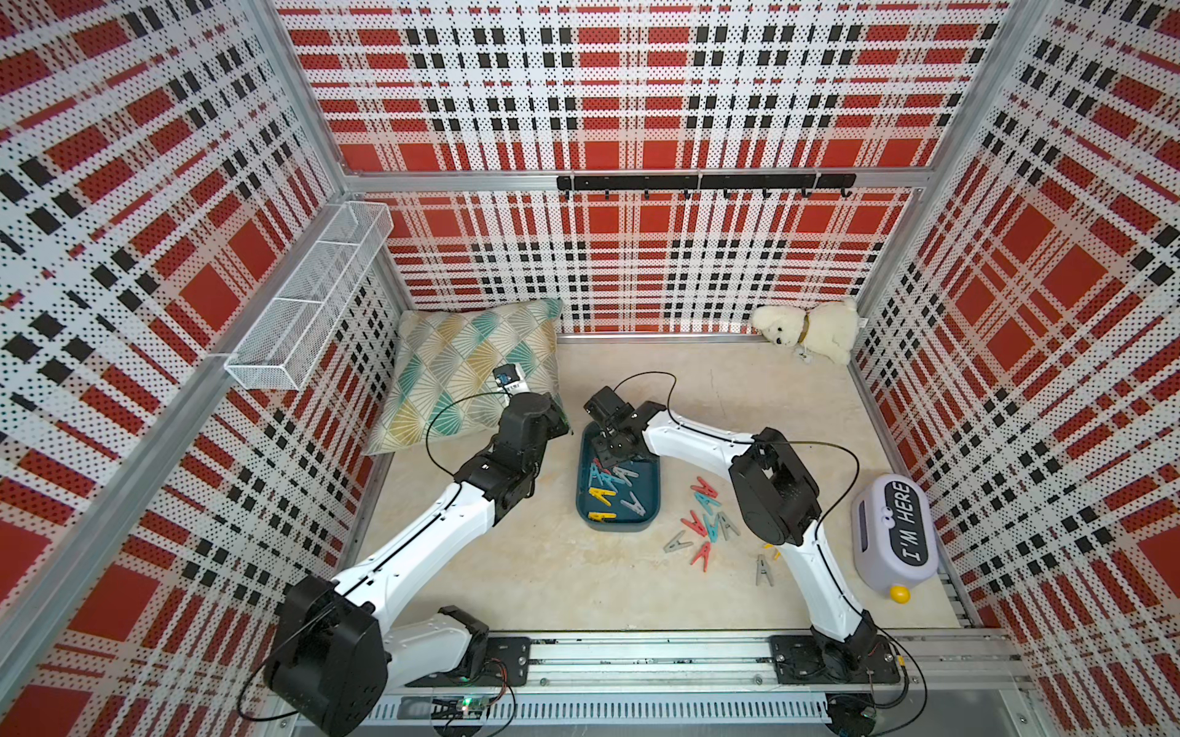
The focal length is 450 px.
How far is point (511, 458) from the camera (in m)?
0.618
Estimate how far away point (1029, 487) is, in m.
0.735
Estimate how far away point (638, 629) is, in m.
0.790
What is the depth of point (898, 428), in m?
1.072
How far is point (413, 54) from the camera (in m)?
0.763
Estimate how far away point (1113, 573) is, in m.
0.610
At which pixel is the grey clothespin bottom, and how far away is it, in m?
(761, 566), 0.848 m
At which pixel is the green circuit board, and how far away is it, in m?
(468, 705), 0.706 m
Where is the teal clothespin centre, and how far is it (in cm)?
(706, 503), 93.0 cm
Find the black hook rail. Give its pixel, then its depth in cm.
(684, 183), 91.0 cm
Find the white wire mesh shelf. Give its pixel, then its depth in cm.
(282, 347), 70.4 cm
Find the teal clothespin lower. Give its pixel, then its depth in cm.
(713, 531), 89.3 cm
